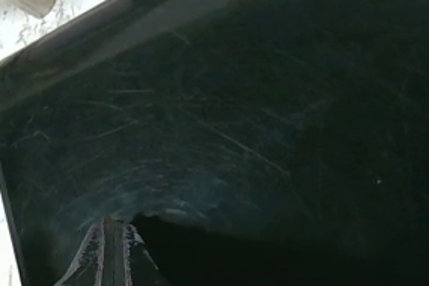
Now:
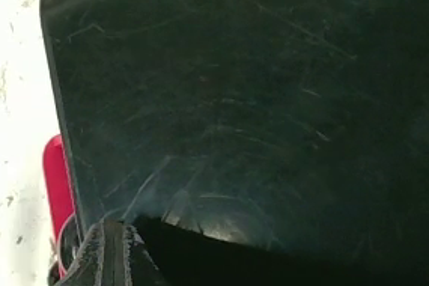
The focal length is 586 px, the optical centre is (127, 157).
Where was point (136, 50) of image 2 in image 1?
[82, 159]
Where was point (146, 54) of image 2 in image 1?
[92, 165]
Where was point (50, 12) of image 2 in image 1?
out of view
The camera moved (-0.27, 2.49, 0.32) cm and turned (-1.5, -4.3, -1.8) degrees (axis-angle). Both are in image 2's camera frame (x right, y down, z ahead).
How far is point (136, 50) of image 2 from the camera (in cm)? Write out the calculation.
Match in image 1: (82, 159)
Lens distortion: small
Corrected for the turn = (82, 159) rotated by (1.5, 4.3, 1.8) degrees = (126, 143)
Parallax in y = 143 - 50 = 93 px
Pixels from centre = 143 - 157 = -14 px
Depth = (focal length * move down - pixels from centre * move ahead) / parallax = (586 * 2.49 - (-14) * 0.32) / 93 = (1459.14 - (-4.48)) / 93 = 1463.62 / 93 = 15.7 cm
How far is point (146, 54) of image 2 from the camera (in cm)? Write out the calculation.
Match in image 1: (92, 165)
Lens distortion: small
Corrected for the turn = (92, 165) rotated by (1.5, 4.3, 1.8) degrees = (136, 149)
Parallax in y = 149 - 54 = 95 px
Pixels from centre = 149 - 157 = -8 px
Depth = (focal length * move down - pixels from centre * move ahead) / parallax = (586 * 2.49 - (-8) * 0.32) / 95 = (1459.14 - (-2.56)) / 95 = 1461.7 / 95 = 15.4 cm
